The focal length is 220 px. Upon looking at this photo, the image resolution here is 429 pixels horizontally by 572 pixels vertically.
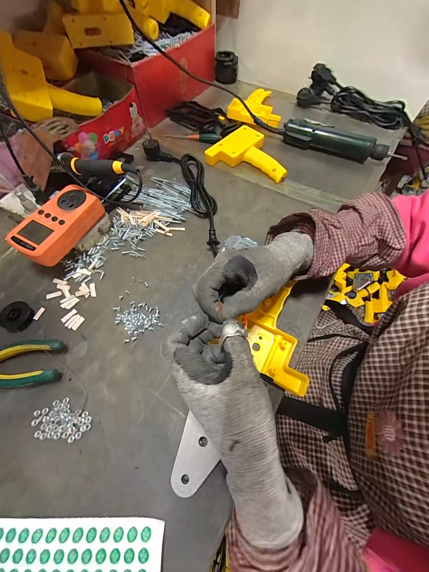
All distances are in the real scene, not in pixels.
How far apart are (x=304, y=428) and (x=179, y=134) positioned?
0.660 m

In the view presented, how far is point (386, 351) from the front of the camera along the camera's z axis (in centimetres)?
26.5

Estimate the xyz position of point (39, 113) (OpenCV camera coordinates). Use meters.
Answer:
(-0.313, -0.309, 0.389)

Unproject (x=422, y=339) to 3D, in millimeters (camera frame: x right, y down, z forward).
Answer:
(213, 55, 224)

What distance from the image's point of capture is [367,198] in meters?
0.328

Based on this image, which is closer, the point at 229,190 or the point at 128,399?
the point at 128,399

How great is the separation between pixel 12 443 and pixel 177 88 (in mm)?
739

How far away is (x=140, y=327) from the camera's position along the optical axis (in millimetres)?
304

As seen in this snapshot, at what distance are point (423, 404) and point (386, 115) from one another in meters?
0.629

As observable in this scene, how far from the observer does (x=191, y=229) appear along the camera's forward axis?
0.387m

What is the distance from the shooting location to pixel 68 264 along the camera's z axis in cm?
34.7

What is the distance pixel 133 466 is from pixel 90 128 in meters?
0.526

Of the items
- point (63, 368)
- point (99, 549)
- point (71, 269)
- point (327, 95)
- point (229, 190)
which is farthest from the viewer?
point (327, 95)

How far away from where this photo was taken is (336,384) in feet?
1.163

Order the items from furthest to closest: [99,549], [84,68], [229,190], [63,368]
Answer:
[84,68], [229,190], [63,368], [99,549]

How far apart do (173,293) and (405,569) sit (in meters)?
0.380

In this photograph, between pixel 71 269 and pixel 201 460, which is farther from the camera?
pixel 71 269

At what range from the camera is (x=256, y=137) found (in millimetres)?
469

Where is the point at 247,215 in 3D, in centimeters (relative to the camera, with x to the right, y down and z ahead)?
(6.0, -12.8, 39.9)

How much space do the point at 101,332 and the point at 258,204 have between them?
34.2 centimetres

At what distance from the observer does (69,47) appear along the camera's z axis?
0.443 m

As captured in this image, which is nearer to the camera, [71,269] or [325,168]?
[71,269]

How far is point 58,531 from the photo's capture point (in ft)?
0.687
